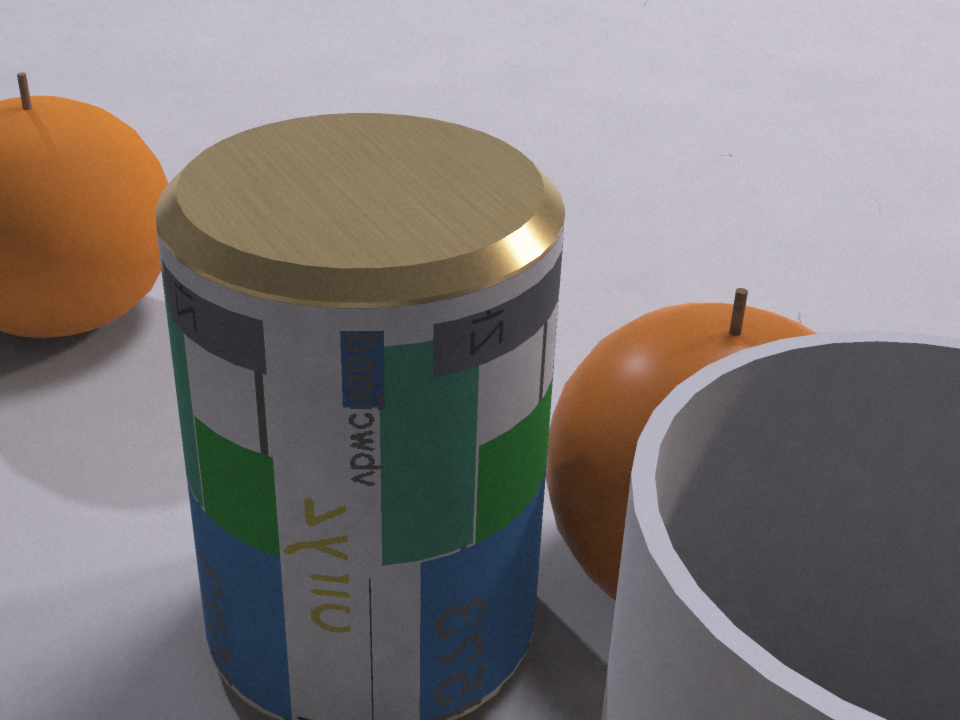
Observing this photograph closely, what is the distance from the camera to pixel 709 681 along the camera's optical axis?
13.9 centimetres

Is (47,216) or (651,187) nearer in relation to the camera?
(47,216)

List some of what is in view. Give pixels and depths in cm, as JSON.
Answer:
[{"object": "can", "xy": [364, 408], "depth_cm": 20.9}]

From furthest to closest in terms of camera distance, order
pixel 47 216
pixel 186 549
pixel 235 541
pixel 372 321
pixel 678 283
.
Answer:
pixel 678 283 > pixel 47 216 > pixel 186 549 > pixel 235 541 > pixel 372 321

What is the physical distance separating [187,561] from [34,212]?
0.360 feet

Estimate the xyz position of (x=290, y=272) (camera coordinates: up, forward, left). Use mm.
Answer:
(14, 200, 30)

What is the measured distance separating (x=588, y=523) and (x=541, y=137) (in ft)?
0.970

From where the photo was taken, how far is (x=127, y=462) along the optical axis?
0.333 metres

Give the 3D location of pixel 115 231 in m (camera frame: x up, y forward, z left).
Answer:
(0.036, 0.353, 0.103)

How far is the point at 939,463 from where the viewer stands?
0.199 metres

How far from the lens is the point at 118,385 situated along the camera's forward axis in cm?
36.4

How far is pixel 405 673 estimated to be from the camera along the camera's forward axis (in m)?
0.244

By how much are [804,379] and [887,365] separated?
1.3 cm

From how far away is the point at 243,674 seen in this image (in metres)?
0.255

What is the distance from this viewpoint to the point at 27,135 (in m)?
0.347

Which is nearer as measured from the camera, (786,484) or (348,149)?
(786,484)

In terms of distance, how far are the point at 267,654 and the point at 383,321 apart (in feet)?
0.273

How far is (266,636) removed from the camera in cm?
24.4
